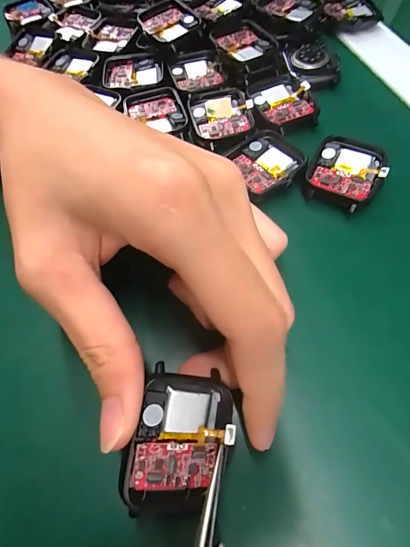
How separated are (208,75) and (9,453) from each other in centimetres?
24.7

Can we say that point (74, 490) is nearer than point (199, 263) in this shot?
No

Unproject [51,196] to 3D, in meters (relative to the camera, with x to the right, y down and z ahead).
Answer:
(-0.050, -0.025, 0.107)

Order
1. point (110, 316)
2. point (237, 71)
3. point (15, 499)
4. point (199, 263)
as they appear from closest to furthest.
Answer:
point (199, 263)
point (110, 316)
point (15, 499)
point (237, 71)

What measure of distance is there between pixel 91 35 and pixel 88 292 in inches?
9.54

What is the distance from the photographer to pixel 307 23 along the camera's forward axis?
231mm

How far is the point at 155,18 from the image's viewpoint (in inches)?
9.31

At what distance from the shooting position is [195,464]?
0.12 meters

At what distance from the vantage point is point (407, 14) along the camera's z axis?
0.70 metres

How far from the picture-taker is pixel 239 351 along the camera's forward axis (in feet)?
0.32

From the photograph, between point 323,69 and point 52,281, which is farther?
point 323,69

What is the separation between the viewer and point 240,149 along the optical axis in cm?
18.9

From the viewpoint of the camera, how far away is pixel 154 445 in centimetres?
11.3

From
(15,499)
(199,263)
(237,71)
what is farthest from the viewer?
(237,71)

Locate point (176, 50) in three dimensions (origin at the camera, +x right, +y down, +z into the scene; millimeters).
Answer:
(-20, -154, 227)

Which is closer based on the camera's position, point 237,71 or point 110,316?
point 110,316

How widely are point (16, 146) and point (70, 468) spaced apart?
0.14m

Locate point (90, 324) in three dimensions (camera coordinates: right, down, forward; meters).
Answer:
(-0.038, 0.017, 0.108)

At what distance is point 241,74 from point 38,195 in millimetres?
172

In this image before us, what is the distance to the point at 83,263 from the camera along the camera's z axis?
0.11 metres

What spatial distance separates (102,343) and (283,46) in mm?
246

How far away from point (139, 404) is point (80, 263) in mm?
51

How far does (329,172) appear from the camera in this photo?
180 mm
